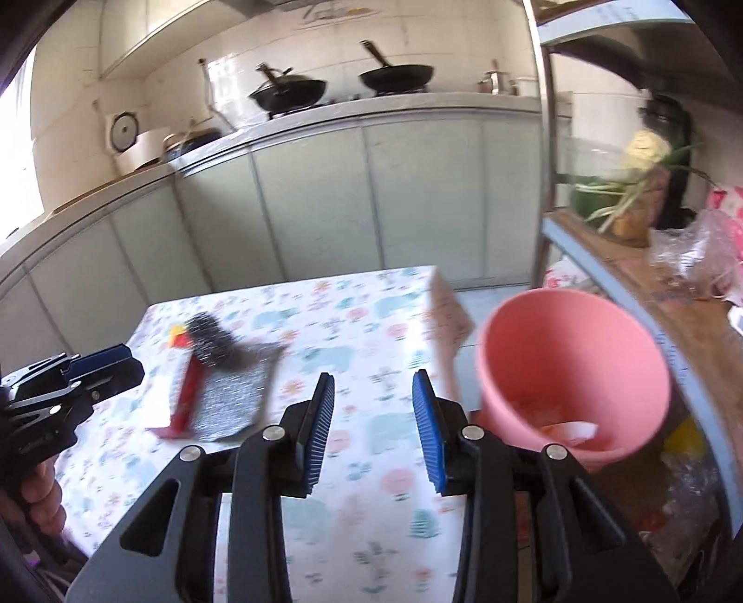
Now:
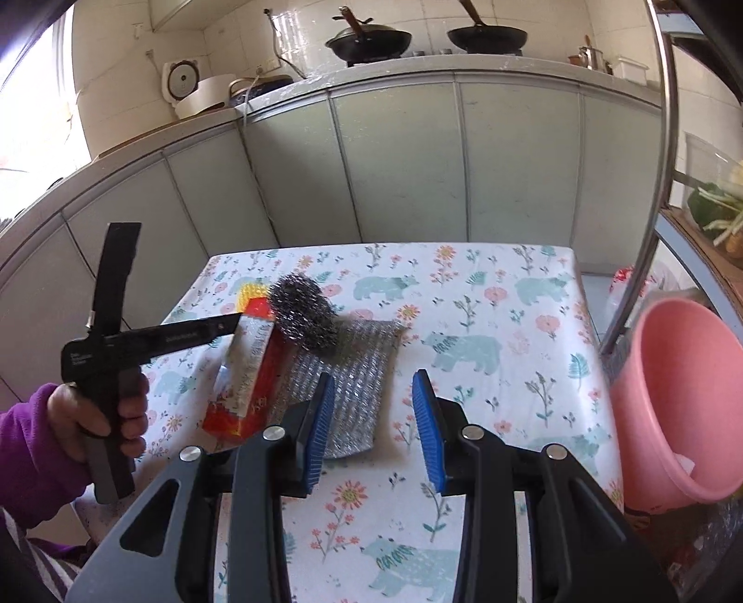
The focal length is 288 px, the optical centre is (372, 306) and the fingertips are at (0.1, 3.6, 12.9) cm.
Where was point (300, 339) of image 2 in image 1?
[206, 360]
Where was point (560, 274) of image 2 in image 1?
[417, 289]
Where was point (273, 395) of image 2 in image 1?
[194, 401]
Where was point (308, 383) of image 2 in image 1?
[216, 390]
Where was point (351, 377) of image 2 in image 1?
[242, 384]
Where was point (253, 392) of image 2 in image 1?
[178, 398]
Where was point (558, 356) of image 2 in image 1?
[402, 353]
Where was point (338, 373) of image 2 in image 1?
[234, 382]
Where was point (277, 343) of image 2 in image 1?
[197, 365]
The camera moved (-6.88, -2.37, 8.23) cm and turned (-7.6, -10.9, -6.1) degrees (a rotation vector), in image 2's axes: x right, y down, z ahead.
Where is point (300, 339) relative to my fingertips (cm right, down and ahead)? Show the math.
Match in image 1: (206, 360)
Lens distortion: too large to triangulate
Estimated depth: about 22.0 cm
Right of the camera: about -5.7 cm
Down from the camera: about 2.7 cm
From the fingertips = (right, down, depth) - fingertips = (-5.7, 2.7, 22.0) - (0.1, 3.6, 12.9) = (-5.8, -0.9, 9.1) cm
Would the fingertips close on that exact spot? no
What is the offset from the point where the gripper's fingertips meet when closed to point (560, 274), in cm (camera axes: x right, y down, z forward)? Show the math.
Match in image 1: (417, 289)
Lens distortion: too large to triangulate
Estimated depth: about 24.8 cm
Right of the camera: about 19.4 cm
Down from the camera: about -3.2 cm
From the fingertips = (right, down, depth) - fingertips = (19.4, -3.2, 24.8) - (0.1, 3.6, 12.9) = (19.3, -6.8, 11.9) cm
Would the fingertips close on that exact spot? no
